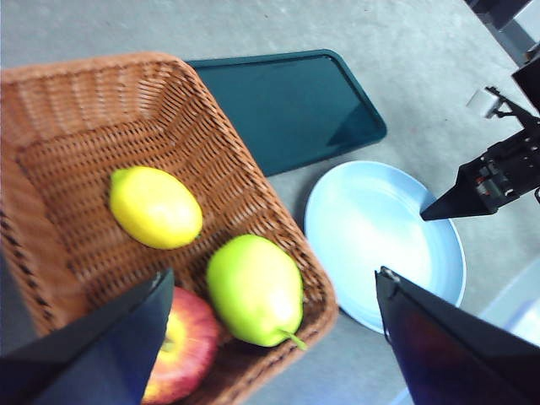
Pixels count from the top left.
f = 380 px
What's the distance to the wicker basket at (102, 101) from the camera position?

Approximately 35.1 cm.

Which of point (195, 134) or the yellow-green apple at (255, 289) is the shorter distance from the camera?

The yellow-green apple at (255, 289).

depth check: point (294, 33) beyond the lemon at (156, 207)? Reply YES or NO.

YES.

